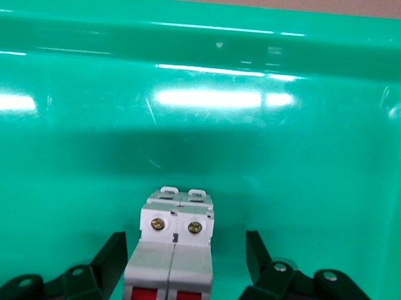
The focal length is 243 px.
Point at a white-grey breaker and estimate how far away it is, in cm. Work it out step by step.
Position in the image: (174, 247)
Edge pixels: (137, 242), (210, 244)
Size in pixels = √((210 − 137)² + (244 − 242)²) = 73 px
Physical size ≈ 3.5 cm
Distance = focal length × physical size ÷ size in pixels = 243 × 3.5 ÷ 73 = 11.7 cm
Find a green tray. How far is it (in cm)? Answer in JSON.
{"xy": [201, 125], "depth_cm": 15.3}
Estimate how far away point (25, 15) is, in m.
0.120
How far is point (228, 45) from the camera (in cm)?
13.1
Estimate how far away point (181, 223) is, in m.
0.119
